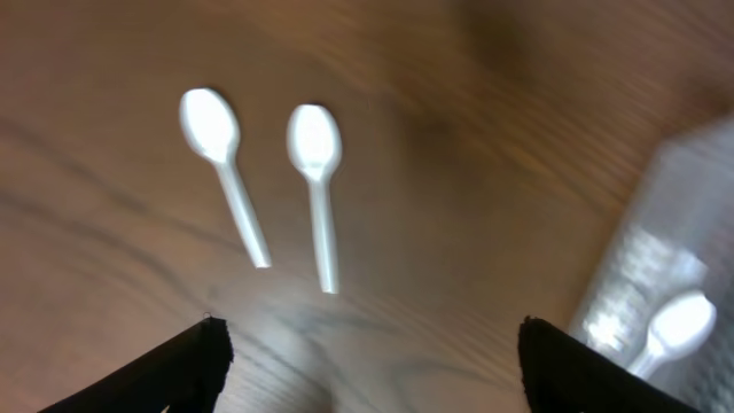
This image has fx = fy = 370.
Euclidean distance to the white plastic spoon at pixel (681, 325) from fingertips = 39cm
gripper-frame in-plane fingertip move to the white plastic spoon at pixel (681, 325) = 29cm to the right; 18cm down
